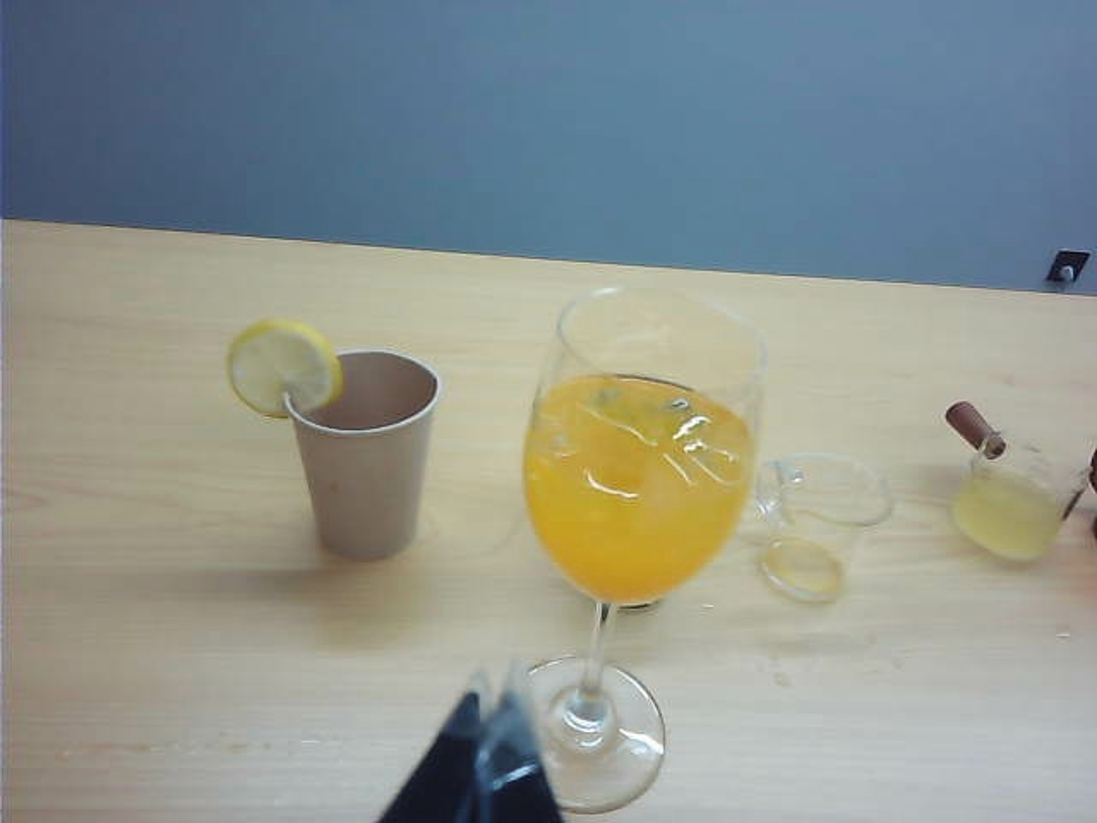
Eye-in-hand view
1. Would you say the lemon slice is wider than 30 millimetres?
Yes
